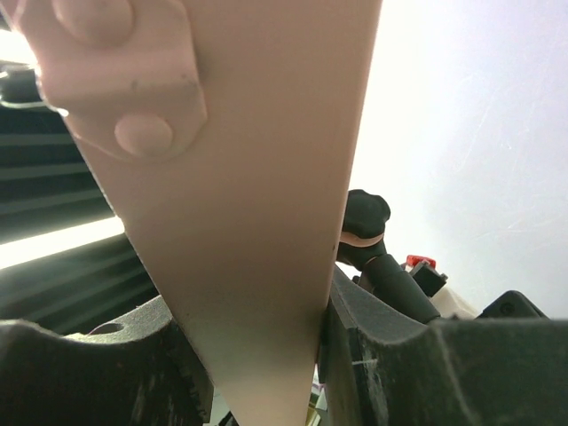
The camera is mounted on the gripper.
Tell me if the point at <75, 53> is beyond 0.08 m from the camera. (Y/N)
N
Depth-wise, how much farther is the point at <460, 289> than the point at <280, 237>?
about 0.613 m
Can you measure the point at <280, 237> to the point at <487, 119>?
about 0.656 m
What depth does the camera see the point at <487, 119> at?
about 0.601 m
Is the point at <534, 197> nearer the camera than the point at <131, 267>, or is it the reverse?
the point at <534, 197>
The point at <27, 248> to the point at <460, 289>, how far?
about 1.893 m
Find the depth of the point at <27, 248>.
about 1.678 m
